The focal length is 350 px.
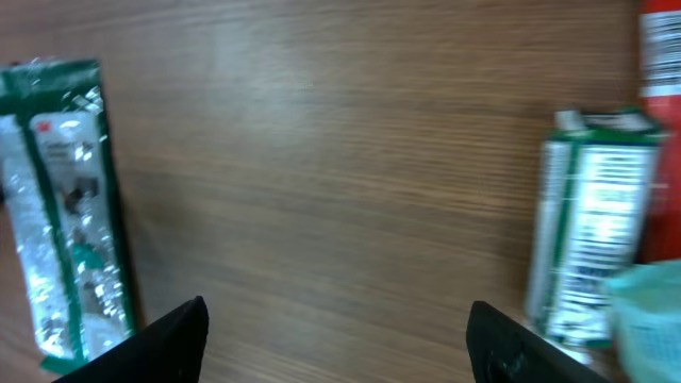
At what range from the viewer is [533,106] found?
163 mm

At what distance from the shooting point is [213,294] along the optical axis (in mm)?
265

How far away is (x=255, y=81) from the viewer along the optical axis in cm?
21.5

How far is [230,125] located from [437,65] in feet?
0.441

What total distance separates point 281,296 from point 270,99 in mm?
133

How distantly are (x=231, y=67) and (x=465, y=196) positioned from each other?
16.2cm

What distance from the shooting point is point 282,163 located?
0.219 meters

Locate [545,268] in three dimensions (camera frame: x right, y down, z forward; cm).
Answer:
(9.3, 3.5, 15.3)

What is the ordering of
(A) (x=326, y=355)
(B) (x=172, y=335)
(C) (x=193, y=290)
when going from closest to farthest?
(B) (x=172, y=335)
(A) (x=326, y=355)
(C) (x=193, y=290)

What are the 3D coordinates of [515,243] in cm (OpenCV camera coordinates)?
(9.3, 2.7, 17.8)

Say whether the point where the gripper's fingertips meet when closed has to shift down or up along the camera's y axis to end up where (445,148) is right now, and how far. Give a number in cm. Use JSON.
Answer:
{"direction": "up", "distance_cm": 5.7}

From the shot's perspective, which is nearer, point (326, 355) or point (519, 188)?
point (519, 188)

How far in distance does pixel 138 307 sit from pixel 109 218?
85 millimetres

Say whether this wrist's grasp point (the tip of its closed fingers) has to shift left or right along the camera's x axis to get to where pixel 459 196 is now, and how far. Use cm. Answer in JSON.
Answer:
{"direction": "right", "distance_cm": 6.5}

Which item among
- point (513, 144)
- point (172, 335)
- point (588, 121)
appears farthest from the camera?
point (513, 144)

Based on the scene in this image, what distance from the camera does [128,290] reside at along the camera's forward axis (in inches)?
11.77

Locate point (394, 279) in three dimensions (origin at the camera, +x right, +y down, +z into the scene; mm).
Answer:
(34, 53, 207)

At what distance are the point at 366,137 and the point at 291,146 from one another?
0.161 ft

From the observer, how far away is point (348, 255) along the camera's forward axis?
215mm

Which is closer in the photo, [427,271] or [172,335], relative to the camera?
[172,335]

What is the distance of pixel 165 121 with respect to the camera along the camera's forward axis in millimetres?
248

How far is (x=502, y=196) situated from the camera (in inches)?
6.93

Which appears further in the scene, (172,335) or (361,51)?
(361,51)

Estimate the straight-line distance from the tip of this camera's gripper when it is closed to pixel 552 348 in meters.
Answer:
0.051

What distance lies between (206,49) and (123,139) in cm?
10.6

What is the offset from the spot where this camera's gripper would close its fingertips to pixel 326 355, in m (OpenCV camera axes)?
(-0.007, 0.079, 0.143)

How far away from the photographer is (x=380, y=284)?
8.34 inches
